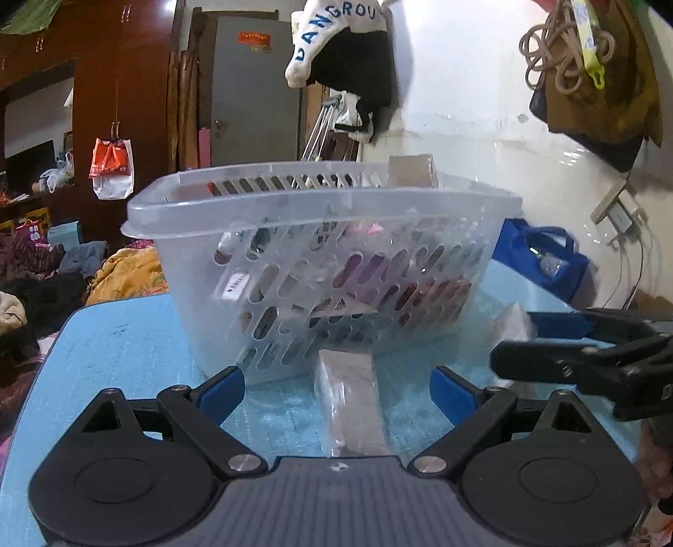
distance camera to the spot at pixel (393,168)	25.4 cm
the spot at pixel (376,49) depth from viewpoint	104.6 cm
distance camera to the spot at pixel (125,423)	6.6 cm
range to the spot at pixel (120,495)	4.1 cm
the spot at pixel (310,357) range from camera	21.5 cm
